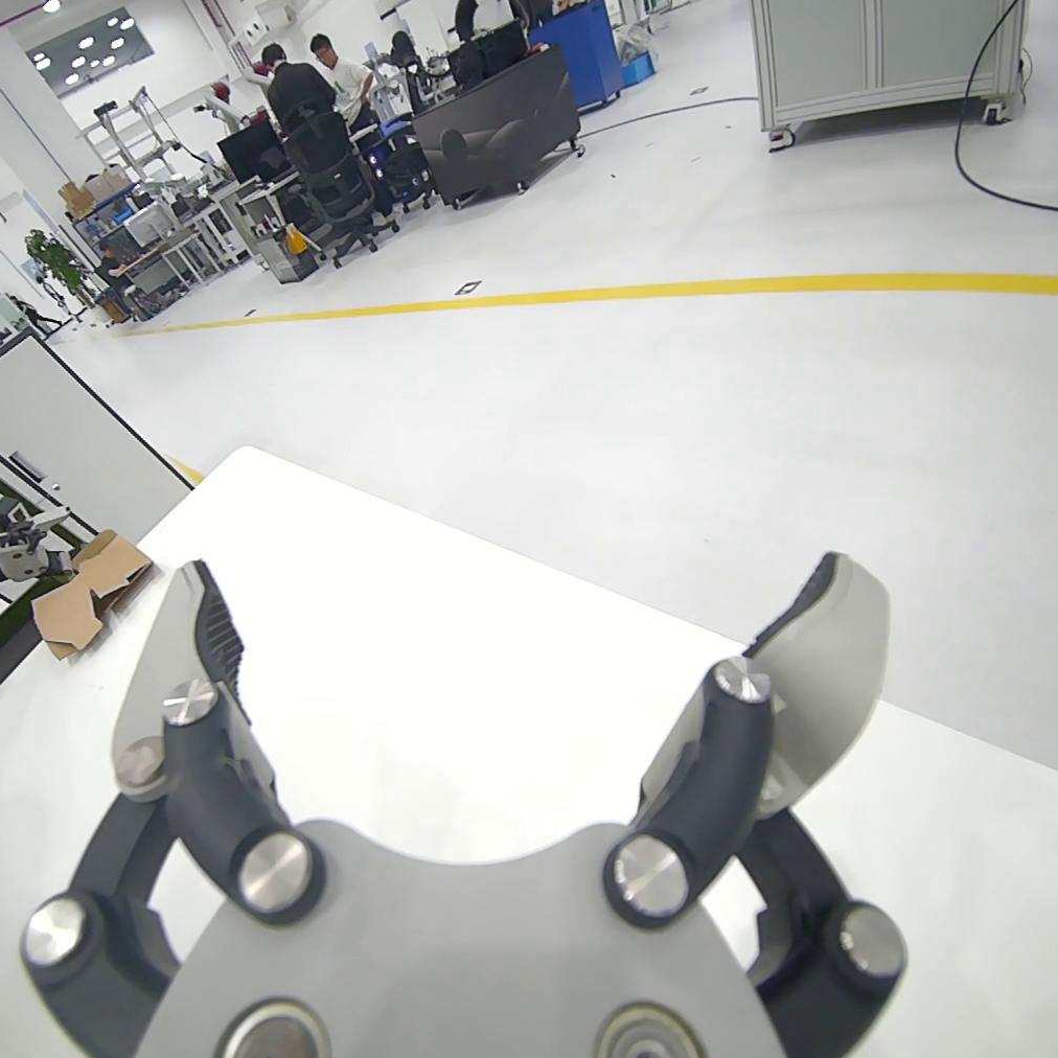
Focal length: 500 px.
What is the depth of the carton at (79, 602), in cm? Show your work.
Actual span ≈ 14.8 cm
Endpoints: (45, 642), (132, 544)
Span in the image = √((132 - 45)² + (642 - 544)²) = 131 px
Distance from the camera = focal length · actual span / span in the image = 500 · 14.8 / 131 = 56.5 cm
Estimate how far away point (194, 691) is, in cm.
7.9
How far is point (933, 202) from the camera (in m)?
1.509
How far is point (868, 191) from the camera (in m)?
1.680
